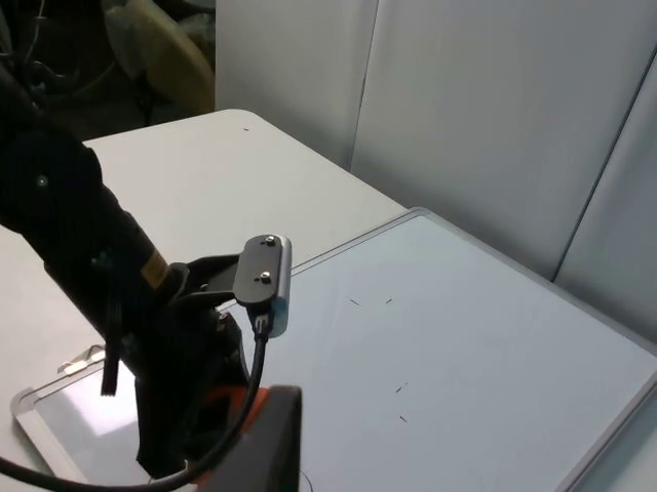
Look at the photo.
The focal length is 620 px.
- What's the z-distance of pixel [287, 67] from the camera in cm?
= 109.4
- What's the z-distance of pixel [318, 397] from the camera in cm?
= 61.1
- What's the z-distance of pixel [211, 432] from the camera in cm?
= 38.0
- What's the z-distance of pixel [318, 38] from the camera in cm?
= 101.4
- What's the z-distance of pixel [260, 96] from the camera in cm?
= 118.2
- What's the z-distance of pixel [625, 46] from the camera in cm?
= 67.1
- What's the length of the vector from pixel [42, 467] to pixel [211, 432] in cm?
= 22.5
